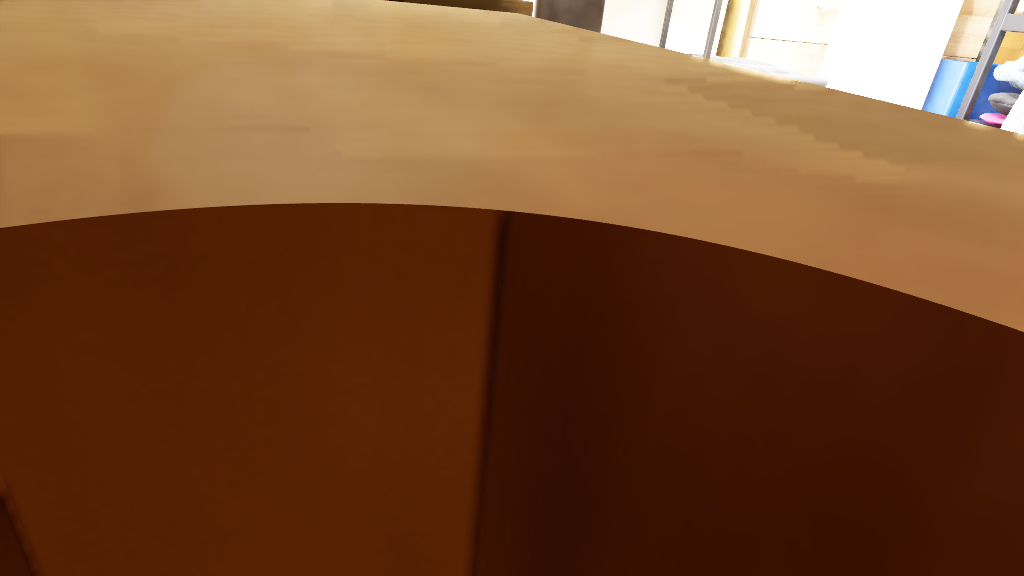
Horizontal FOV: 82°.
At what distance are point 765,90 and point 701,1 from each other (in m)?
2.061

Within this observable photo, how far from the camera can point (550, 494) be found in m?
0.209

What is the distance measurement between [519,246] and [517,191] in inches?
9.43

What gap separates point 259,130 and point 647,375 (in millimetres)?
114

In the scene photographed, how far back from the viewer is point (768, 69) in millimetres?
1520

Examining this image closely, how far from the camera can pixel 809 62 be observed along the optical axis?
1943 mm

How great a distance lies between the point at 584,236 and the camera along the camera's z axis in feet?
0.565

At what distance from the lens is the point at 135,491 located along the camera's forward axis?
12.99 inches

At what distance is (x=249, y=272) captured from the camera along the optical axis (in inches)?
11.17

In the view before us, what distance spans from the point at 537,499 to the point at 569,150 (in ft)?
0.716

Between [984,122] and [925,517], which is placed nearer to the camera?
[925,517]

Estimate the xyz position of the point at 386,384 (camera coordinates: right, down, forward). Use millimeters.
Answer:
(-70, 54, 327)

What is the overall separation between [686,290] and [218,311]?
0.252 m

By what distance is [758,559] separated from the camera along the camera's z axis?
9.0 centimetres

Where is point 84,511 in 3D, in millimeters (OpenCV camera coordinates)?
(-241, 126, 330)

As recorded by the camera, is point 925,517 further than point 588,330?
No

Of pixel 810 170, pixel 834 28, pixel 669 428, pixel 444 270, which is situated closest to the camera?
pixel 810 170

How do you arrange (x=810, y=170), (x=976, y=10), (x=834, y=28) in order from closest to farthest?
1. (x=810, y=170)
2. (x=834, y=28)
3. (x=976, y=10)

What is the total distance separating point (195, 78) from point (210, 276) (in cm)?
27.4

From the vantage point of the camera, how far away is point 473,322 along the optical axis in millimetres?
319

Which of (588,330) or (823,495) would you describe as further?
(588,330)

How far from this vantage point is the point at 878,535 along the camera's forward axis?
6.8cm

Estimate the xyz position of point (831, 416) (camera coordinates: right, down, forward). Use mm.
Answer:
(41, 16, 75)
